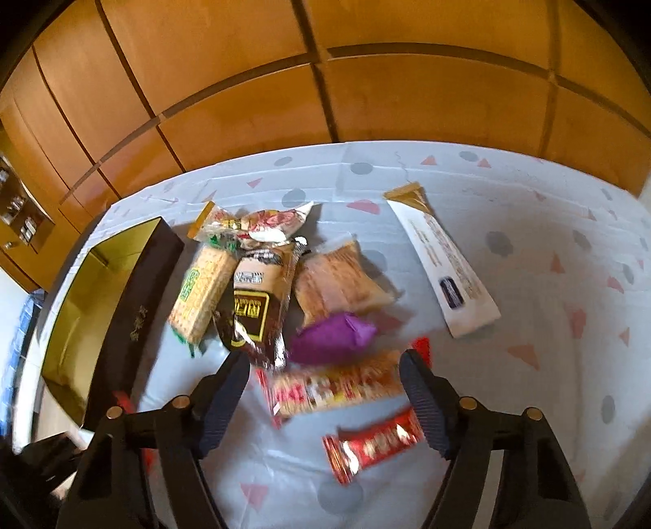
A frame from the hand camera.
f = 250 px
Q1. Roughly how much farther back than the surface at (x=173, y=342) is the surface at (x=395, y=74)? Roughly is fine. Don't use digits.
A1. Forty-four millimetres.

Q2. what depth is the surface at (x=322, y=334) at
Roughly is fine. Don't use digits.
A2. One hundred fifty millimetres.

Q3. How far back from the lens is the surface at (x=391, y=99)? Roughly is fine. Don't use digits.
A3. Three hundred three millimetres.

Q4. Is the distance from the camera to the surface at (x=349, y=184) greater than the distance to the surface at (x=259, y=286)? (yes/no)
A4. Yes.

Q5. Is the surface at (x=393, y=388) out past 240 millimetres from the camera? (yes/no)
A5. No.

